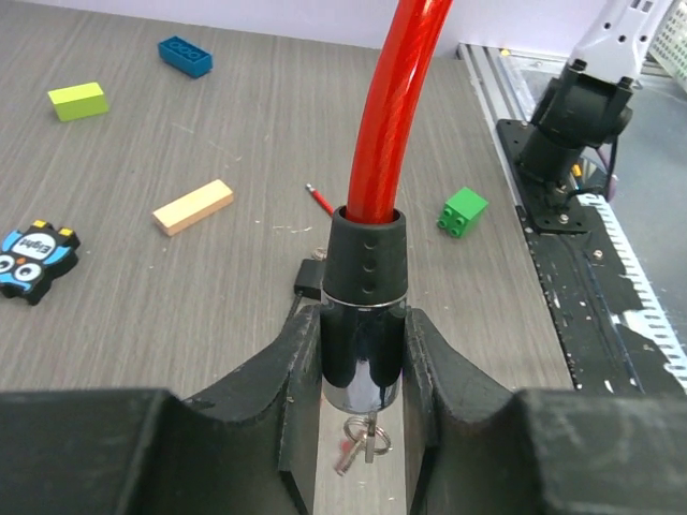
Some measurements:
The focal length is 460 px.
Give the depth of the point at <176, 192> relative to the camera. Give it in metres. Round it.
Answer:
0.48 m.
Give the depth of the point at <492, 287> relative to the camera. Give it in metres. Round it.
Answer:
0.46 m.
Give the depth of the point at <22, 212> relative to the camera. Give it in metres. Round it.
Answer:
0.44 m.
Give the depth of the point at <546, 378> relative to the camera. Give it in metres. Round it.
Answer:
0.40 m.
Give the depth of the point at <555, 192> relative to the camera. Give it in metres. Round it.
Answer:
0.54 m.
